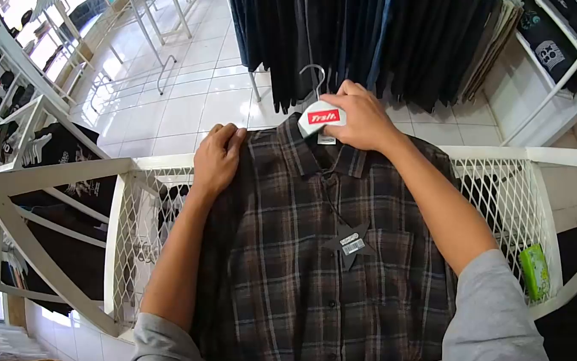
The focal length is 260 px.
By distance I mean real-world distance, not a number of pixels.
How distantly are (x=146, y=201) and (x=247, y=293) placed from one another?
0.281 m

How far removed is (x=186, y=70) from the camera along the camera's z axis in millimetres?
2112

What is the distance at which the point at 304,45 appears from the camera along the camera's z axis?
1202mm

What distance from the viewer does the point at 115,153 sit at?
184.6 cm

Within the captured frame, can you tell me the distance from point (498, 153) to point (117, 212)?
0.843m

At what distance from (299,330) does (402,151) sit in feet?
1.024

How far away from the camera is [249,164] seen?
44.6 cm

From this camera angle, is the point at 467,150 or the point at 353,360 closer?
the point at 353,360

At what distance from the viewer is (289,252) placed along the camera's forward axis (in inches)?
16.44

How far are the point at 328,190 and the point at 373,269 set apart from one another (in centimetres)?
15.2

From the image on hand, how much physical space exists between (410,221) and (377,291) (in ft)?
0.429

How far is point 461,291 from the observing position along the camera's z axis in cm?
27.0

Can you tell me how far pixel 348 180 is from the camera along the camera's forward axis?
0.446 metres

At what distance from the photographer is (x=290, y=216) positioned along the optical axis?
0.437 metres

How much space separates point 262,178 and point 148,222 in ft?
0.841

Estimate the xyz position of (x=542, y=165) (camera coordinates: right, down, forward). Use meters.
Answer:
(0.590, -0.035, 0.396)

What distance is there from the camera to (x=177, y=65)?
7.006 ft

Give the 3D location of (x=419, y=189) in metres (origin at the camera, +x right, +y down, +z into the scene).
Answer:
(0.181, 0.013, 0.334)

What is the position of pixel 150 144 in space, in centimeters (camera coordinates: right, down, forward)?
(-109.9, -27.8, 186.3)
